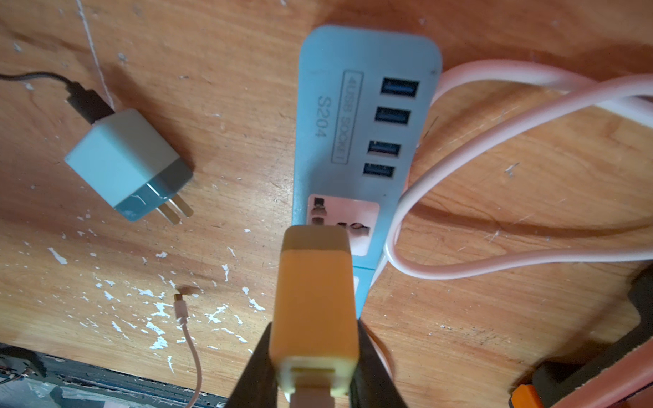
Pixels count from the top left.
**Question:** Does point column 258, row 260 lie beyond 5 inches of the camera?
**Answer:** Yes.

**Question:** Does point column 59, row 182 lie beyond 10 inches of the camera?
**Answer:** No.

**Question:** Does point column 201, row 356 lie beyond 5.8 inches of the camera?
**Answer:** Yes.

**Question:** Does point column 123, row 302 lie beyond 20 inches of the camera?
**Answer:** No.

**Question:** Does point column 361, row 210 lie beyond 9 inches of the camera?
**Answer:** No.

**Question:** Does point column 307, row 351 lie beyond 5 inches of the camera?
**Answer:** No.

